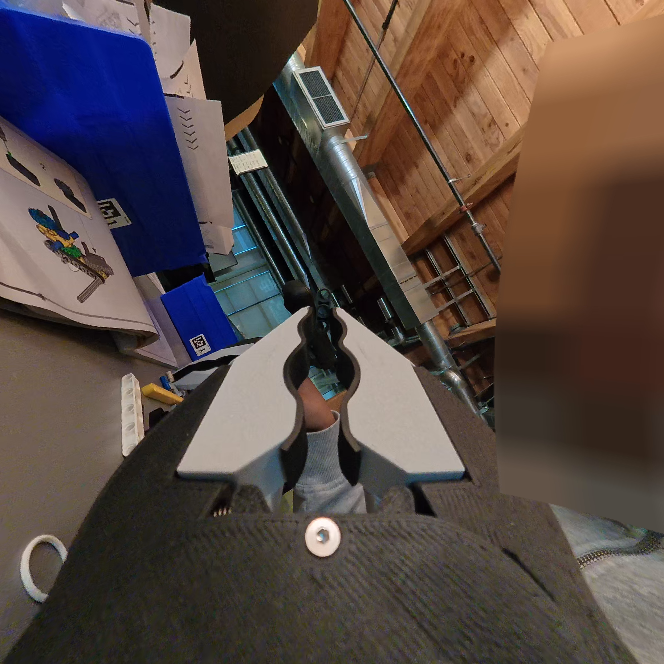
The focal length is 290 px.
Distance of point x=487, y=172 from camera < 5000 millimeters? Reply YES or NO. YES.
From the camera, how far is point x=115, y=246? 218 millimeters.
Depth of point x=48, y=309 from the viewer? 126 millimeters.
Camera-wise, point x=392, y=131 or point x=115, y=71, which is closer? Point x=115, y=71.
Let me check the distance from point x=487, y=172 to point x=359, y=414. 2819 millimeters.
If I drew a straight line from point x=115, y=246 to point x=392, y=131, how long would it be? 3898 millimeters.
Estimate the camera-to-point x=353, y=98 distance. 3643 millimeters.
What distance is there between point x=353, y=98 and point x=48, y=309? 4542 millimeters.
